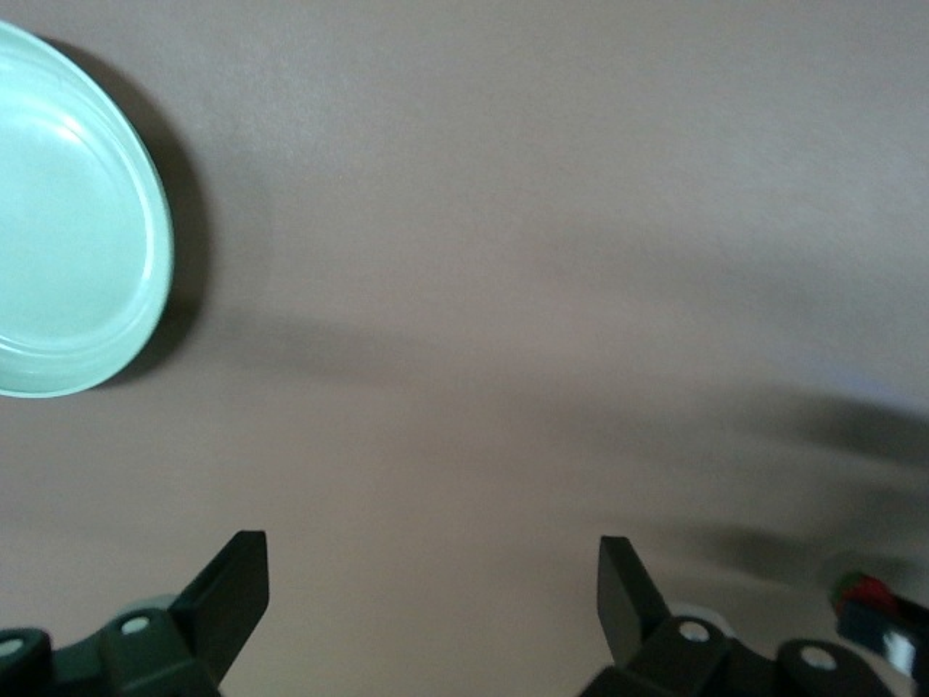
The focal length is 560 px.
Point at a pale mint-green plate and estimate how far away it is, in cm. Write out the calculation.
Location: (84, 221)
Edge pixels: (86, 76), (86, 388)
Size in the image = 388 - 76 = 312 px
Actual size: about 16.6 cm
Distance from the camera = focal length * actual size / size in the image = 560 * 16.6 / 312 = 29.8 cm
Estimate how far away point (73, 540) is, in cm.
38.5
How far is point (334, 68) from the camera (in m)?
0.28
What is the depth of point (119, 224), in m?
0.31
